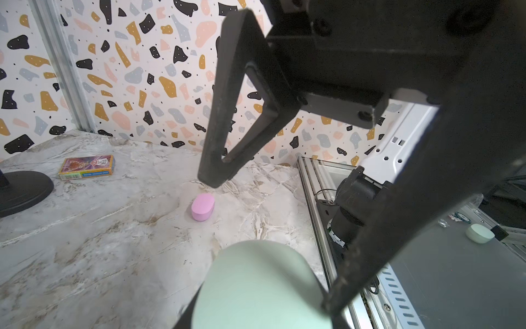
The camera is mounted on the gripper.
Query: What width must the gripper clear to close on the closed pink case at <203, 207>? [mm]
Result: Approximately 44 millimeters
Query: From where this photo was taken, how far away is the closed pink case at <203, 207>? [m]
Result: Approximately 0.37 meters
